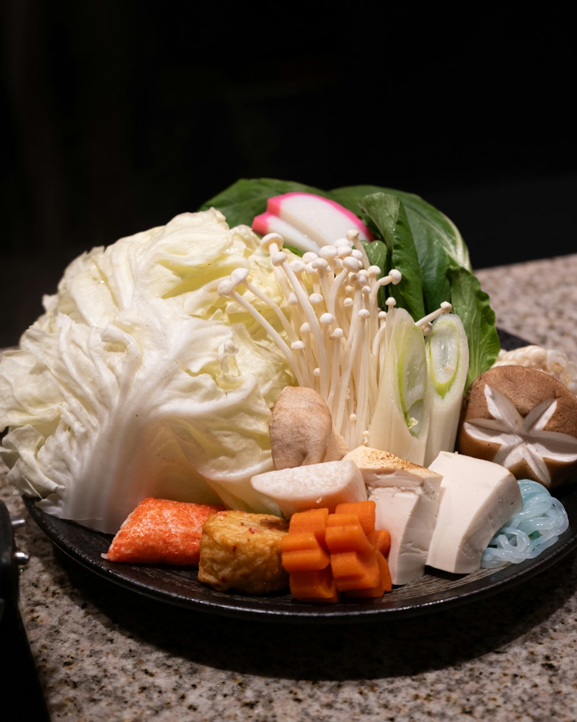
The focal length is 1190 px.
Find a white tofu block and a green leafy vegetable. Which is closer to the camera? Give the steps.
White tofu block: pixel (401, 507), depth ≈ 49.4 cm
Green leafy vegetable: pixel (394, 234), depth ≈ 60.5 cm
Depths: 49.4 < 60.5
Answer: white tofu block
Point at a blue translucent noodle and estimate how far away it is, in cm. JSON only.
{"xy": [527, 528], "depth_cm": 50.8}
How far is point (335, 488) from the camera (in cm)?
48.9
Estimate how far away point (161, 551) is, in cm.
50.2
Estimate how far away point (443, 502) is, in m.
0.50
